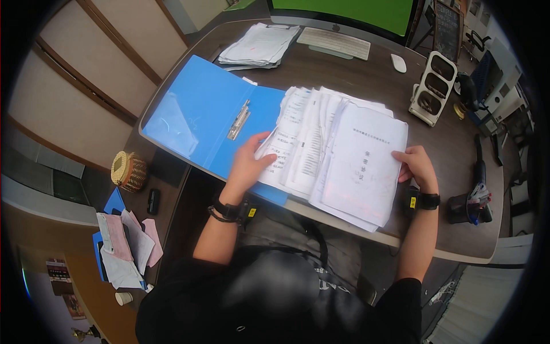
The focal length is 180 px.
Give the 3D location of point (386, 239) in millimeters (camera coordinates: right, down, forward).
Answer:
(288, 167, 353)

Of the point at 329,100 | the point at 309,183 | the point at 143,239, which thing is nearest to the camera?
the point at 309,183

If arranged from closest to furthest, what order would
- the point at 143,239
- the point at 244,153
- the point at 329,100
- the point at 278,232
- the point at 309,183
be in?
the point at 244,153 < the point at 309,183 < the point at 329,100 < the point at 278,232 < the point at 143,239

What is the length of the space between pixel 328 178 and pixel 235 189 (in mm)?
211

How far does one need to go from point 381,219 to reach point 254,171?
1.038 feet

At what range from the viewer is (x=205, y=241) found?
35.6 cm

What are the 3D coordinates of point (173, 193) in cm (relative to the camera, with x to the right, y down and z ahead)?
(-38.8, 8.1, 62.6)

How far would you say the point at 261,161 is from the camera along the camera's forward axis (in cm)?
38.7

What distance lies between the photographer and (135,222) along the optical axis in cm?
63.7

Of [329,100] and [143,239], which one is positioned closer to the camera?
[329,100]

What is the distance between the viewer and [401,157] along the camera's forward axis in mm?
343

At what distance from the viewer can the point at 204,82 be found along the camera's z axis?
1.632 feet

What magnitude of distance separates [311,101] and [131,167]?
744mm

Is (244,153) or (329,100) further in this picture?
(329,100)

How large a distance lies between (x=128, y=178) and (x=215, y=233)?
0.554 metres

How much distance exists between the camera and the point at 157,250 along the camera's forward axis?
589mm

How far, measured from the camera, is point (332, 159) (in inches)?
15.84

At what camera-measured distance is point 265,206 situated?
0.580m

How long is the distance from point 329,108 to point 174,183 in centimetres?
62.1

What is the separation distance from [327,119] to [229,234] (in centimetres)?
37.3

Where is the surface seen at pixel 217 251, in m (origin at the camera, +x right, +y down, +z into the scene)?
(-0.121, 0.176, 0.359)

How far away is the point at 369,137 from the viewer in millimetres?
411
